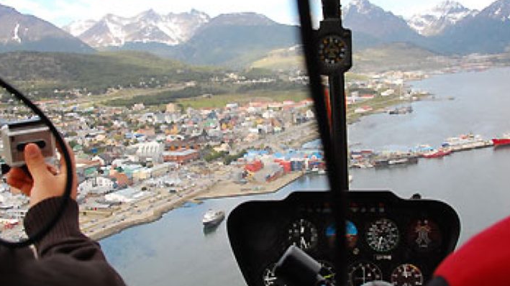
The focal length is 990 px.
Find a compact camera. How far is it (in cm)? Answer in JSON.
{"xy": [24, 138], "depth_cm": 127.0}
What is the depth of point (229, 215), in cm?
181.5
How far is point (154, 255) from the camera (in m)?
1.841
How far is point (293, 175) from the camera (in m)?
1.850
